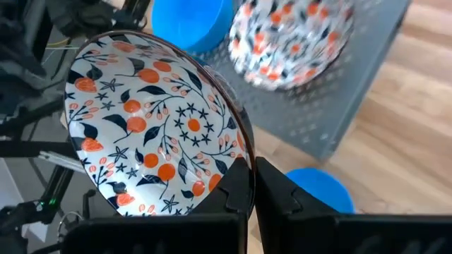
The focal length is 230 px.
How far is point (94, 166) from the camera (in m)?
0.149
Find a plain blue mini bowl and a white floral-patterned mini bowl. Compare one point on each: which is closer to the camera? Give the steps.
Plain blue mini bowl: pixel (192, 22), depth ≈ 34.7 cm
White floral-patterned mini bowl: pixel (289, 34), depth ≈ 26.0 cm
Compare the depths: 26.0 < 34.7
Closer: white floral-patterned mini bowl
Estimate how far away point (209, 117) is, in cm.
14.3
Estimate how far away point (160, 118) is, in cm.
15.3
